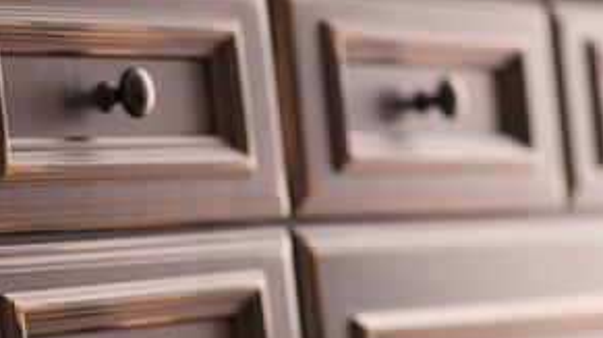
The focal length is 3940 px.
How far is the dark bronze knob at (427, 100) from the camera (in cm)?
280.1
